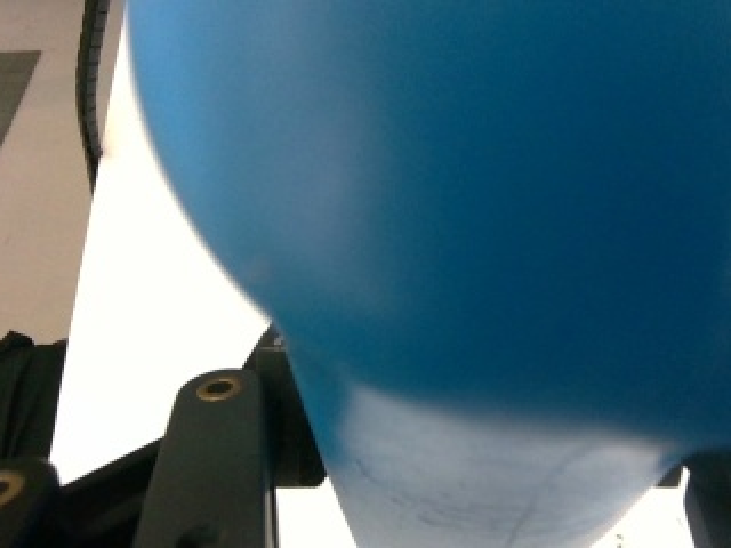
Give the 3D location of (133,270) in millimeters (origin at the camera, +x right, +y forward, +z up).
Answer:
(-133, 299, 2)

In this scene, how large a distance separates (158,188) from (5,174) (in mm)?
1255

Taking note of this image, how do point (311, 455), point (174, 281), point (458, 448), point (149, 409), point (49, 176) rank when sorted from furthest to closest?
point (49, 176), point (174, 281), point (149, 409), point (311, 455), point (458, 448)

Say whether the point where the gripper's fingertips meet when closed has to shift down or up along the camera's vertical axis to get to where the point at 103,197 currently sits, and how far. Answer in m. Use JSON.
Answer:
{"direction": "up", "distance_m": 0.056}

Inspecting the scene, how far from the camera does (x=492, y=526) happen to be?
0.075m

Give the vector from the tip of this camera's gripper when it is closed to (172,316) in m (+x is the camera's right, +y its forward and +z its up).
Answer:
(-0.123, 0.169, -0.017)

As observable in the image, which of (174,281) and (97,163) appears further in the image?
(97,163)

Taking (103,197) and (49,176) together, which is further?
(49,176)

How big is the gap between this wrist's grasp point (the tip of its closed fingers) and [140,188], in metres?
0.285

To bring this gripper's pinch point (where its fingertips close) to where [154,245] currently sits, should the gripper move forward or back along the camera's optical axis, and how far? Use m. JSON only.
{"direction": "forward", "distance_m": 0.198}

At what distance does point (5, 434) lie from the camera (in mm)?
355

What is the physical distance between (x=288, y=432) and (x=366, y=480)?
0.015 metres

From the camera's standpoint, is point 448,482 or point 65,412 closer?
point 448,482

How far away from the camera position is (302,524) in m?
0.219

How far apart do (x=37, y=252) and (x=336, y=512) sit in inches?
47.51

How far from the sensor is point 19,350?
0.385 m

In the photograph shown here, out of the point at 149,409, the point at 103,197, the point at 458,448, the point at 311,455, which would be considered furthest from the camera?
the point at 103,197

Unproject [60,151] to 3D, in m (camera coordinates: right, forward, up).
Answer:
(-0.786, 1.356, 0.318)

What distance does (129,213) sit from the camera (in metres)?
0.326

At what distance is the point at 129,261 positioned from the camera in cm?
30.3

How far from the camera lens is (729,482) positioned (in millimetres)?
58

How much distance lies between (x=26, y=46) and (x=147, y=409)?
182.1 centimetres

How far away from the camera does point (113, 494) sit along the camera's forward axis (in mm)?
71

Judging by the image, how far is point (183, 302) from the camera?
0.284 m

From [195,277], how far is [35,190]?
123.4 cm

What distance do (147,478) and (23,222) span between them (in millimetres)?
1390

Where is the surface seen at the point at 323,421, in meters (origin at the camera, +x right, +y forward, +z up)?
(-0.006, 0.071, -0.021)
